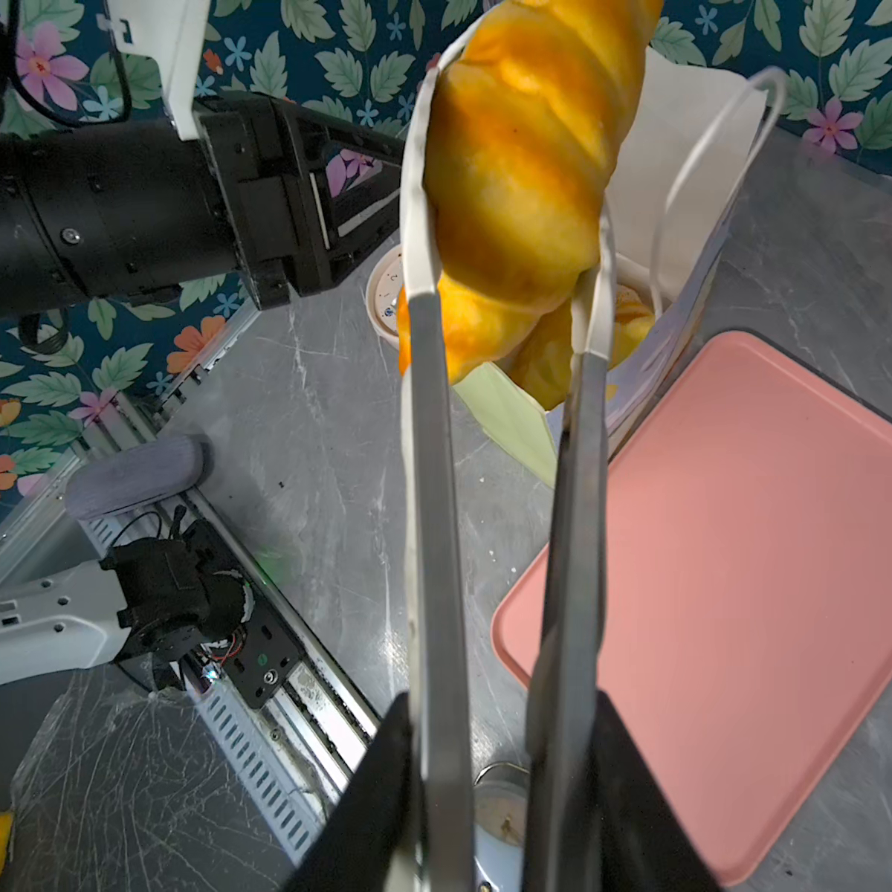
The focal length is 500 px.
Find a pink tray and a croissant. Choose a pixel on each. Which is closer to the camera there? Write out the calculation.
Pink tray: pixel (799, 534), depth ≈ 44.4 cm
Croissant: pixel (536, 94), depth ≈ 12.9 cm
Comparison: 12.9 < 44.4
Closer: croissant
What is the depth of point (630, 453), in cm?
49.0
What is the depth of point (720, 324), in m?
0.513
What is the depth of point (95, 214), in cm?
17.7
